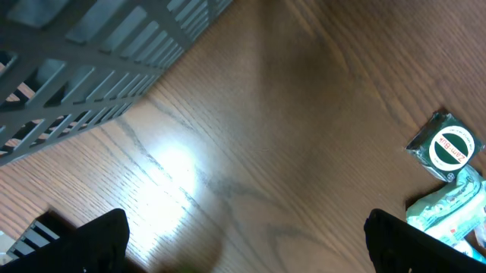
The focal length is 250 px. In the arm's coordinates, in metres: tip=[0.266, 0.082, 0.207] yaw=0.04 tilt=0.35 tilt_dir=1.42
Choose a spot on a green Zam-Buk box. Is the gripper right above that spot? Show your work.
Green Zam-Buk box: pixel (444, 145)
Going straight down, the gripper lands at: (232, 143)
Offset right in the picture ≈ 0.257 m
Offset up in the picture ≈ 0.002 m
Picture right, in the arm's axes = (cos(yaw), sin(yaw)) = (cos(0.04), sin(0.04)) = (0.999, 0.040)
Picture up, in the arm's axes = (-sin(yaw), cos(yaw)) = (-0.040, 0.999)
Move = offset right × picture right + offset up × picture up = 0.257 × (0.999, 0.040) + 0.002 × (-0.040, 0.999) = (0.257, 0.012) m
Target = tip + move = (0.266, 0.082) + (0.257, 0.012) = (0.523, 0.094) m
Length of the move = √(0.257² + 0.012²) = 0.257 m
Lined up (within 0.02 m)? 0.257 ≥ 0.02, so no
